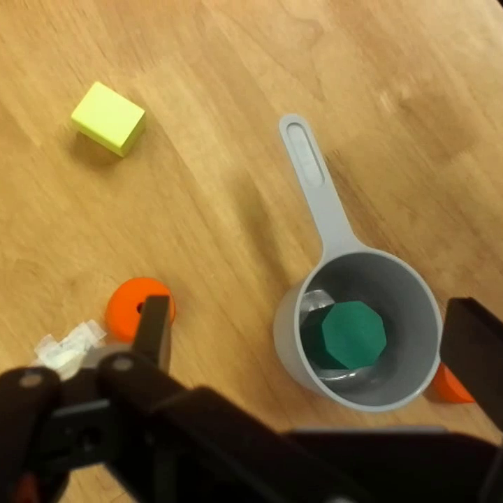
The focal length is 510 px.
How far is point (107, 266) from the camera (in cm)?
31.0
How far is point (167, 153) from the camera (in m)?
0.33
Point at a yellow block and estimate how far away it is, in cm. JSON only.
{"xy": [107, 118], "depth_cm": 29.9}
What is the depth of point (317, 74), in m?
0.37
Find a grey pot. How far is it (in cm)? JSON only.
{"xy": [368, 259], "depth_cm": 28.8}
